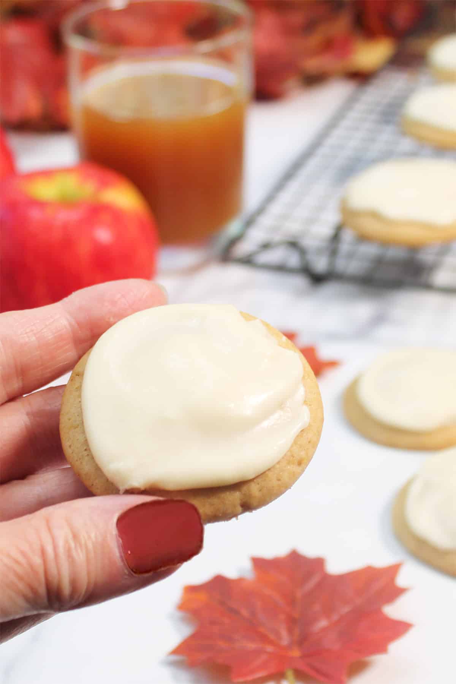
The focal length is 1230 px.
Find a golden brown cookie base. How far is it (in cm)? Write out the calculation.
Pixel: (200, 496)
Edges: (62, 445), (311, 457)
Size in pixels = √((311 − 62)² + (457 − 445)²) = 249 px
Physical size ≈ 5.6 cm
Depth = focal length × physical size / size in pixels = 1230 × 5.6 / 249 = 27.7 cm
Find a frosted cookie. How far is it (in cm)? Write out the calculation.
Pixel: (192, 409)
Edges: (62, 405), (321, 415)
Size in pixels = √((321 − 62)² + (415 − 405)²) = 259 px
Physical size ≈ 5.8 cm
Depth = focal length × physical size / size in pixels = 1230 × 5.8 / 259 = 27.5 cm
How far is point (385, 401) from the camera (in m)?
0.386
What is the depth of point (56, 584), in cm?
25.5
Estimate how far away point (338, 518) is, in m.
0.353
